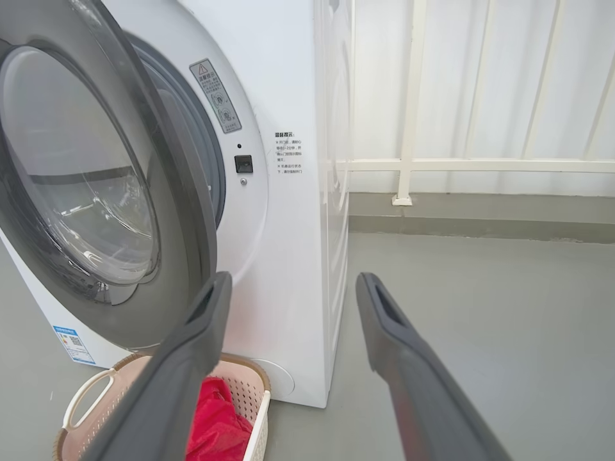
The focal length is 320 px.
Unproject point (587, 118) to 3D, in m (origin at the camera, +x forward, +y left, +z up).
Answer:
(1.139, -0.949, 0.380)

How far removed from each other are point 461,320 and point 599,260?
58.7 cm

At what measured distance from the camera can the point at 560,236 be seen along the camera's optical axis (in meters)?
1.130

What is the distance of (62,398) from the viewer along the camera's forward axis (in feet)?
2.008

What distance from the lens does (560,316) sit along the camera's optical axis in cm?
80.2

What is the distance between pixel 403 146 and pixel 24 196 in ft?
3.766

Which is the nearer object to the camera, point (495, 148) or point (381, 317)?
point (381, 317)

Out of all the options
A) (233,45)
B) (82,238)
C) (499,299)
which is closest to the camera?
(233,45)

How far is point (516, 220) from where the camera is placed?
3.752 feet

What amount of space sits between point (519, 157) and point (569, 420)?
96.7cm

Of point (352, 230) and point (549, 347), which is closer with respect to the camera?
point (549, 347)

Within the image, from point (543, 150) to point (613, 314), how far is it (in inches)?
25.68

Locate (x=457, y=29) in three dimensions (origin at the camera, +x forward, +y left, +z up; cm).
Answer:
(113.1, -50.0, 67.5)

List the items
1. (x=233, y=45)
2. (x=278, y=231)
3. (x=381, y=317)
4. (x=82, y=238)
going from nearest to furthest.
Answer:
(x=381, y=317) → (x=233, y=45) → (x=278, y=231) → (x=82, y=238)

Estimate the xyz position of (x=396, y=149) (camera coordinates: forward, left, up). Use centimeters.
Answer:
(131.4, -34.7, 32.1)

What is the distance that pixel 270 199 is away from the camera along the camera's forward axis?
397mm

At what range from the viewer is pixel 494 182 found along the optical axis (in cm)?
137.0

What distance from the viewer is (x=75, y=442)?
0.412 meters

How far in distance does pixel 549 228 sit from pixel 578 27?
25.02 inches

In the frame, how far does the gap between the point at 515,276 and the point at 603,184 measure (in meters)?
0.698

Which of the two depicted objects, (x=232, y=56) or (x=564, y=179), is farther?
(x=564, y=179)

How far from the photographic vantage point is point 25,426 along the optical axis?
1.812 feet

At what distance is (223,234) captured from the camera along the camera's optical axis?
454 mm
